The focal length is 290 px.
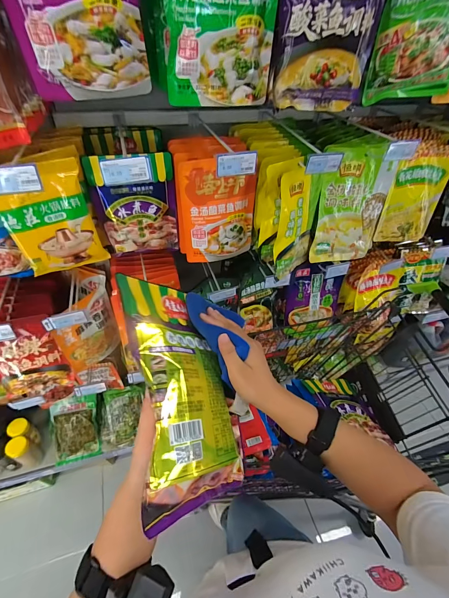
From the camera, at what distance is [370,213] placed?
818 mm

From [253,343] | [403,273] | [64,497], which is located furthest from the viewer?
[64,497]

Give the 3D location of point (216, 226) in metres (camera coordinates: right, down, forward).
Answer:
(-0.021, -0.181, 0.724)

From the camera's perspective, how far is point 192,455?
292 millimetres

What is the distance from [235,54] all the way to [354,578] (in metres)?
0.668

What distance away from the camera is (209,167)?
634mm

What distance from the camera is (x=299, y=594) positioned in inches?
8.31

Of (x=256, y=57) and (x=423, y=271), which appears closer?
(x=256, y=57)

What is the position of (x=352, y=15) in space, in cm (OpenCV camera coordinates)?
(20.9, -46.5, 47.3)

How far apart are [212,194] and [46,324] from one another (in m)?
0.504

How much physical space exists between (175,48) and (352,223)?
59.6 centimetres

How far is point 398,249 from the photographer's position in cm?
105.4

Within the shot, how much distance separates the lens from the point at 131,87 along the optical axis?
514mm

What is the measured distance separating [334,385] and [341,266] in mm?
379

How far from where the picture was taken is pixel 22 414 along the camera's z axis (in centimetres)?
116.6

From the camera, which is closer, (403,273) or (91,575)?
(91,575)

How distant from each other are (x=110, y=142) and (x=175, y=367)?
652mm

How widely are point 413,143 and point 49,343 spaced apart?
1.031 meters

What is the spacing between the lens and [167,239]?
786mm

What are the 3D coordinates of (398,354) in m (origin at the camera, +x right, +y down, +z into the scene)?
(0.876, 0.278, 1.455)

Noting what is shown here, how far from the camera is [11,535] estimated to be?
3.975 feet

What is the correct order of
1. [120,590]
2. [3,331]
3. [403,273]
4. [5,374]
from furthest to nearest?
[403,273], [5,374], [3,331], [120,590]
